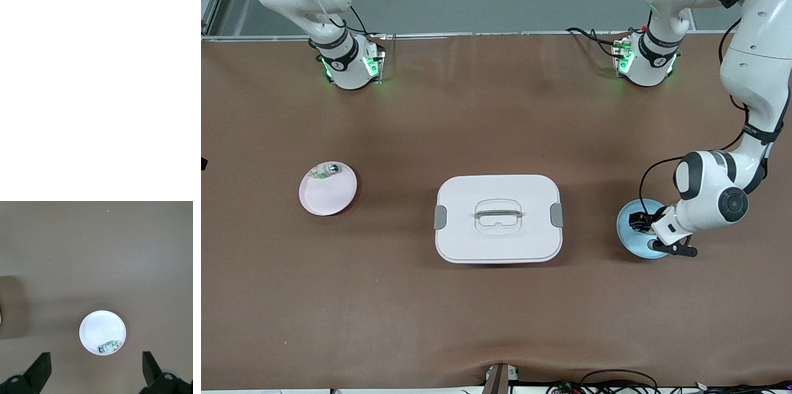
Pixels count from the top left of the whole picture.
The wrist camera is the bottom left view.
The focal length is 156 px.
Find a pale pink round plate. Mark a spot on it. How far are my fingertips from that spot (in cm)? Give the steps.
Where the fingertips would meet: pixel (96, 354), depth ≈ 16.4 cm
Pale pink round plate: pixel (94, 327), depth ≈ 61.7 cm
Forward = object depth - fingertip depth = 61.7 - 16.4 = 45.3 cm
Right of the fingertips ≈ -4.0 cm
Down from the fingertips ≈ 5.8 cm
Straight-line distance = sqrt(forward^2 + right^2 + down^2) = sqrt(45.3^2 + (-4.0)^2 + 5.8^2) = 45.8 cm
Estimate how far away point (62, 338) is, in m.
0.636
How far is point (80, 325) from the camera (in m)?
0.606
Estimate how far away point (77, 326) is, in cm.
62.7
